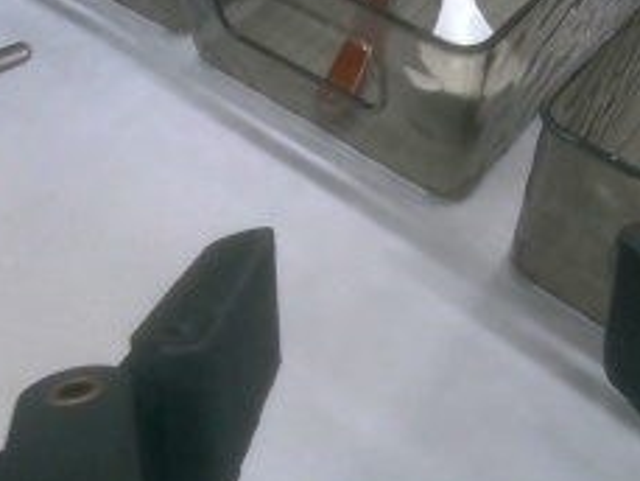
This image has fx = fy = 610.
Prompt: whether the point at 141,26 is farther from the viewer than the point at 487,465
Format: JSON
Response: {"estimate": true}

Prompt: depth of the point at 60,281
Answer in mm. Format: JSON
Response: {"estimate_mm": 236}

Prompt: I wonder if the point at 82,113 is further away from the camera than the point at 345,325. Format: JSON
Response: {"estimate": true}

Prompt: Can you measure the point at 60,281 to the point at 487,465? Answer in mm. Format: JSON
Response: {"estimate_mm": 165}

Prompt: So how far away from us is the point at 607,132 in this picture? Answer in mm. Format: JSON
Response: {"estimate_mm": 231}

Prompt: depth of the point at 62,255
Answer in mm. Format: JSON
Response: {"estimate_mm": 242}

